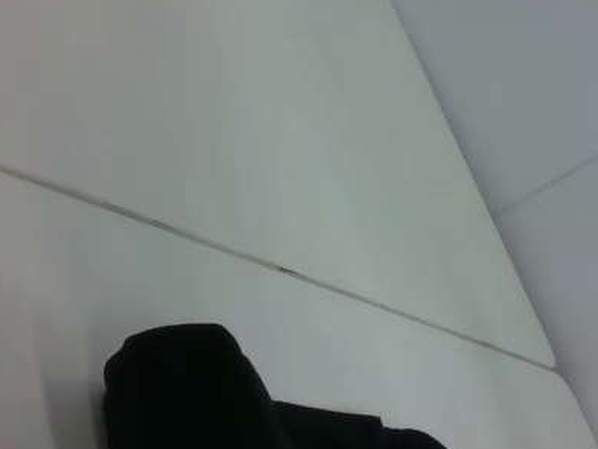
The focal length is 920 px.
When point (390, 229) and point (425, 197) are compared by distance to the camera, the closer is point (390, 229).
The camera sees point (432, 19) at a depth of 43.3 in.
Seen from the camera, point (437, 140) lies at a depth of 38.6 in.
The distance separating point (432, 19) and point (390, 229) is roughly 17.8 in.
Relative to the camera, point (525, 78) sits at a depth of 39.8 in.
